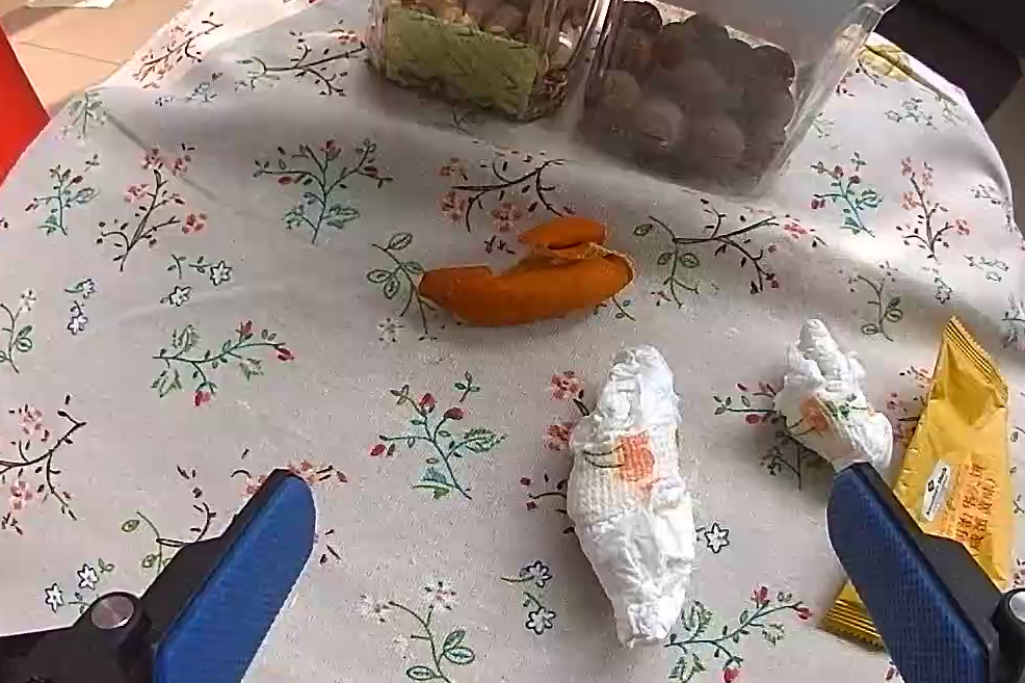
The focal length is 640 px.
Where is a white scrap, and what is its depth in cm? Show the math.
Pixel: (627, 494)
Endpoints: (566, 506), (687, 490)
Span in the image = sqrt((687 - 566)^2 + (506 - 490)^2) = 122 px
Actual span: about 3.6 cm
Distance = focal length * actual span / span in the image = 640 * 3.6 / 122 = 18.9 cm
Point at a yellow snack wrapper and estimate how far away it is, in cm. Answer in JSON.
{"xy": [956, 466], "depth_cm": 21.7}
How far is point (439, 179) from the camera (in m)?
0.239
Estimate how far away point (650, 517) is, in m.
0.174
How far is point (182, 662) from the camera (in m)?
0.060
